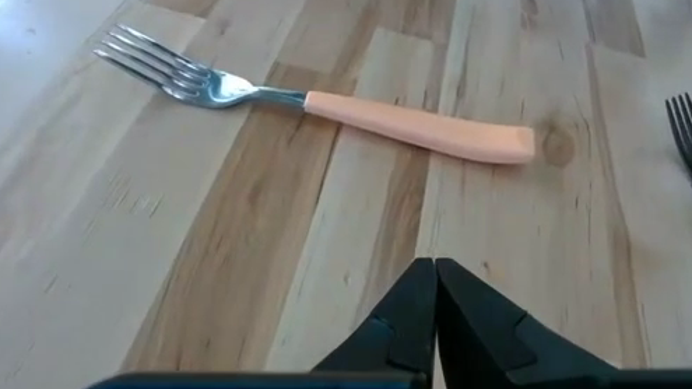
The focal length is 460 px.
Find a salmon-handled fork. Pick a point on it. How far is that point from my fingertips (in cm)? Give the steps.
Where the fingertips would meet: pixel (437, 280), depth ≈ 11.0 cm
Salmon-handled fork: pixel (481, 142), depth ≈ 21.6 cm
Ahead = object depth - fingertip depth = 21.6 - 11.0 = 10.6 cm
Right of the fingertips ≈ 3.1 cm
Down from the fingertips ≈ -4.7 cm
Distance = sqrt(ahead^2 + right^2 + down^2) = sqrt(10.6^2 + 3.1^2 + (-4.7)^2) = 12.0 cm
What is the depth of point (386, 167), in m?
0.210
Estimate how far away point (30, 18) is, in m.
0.222
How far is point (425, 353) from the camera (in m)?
0.062
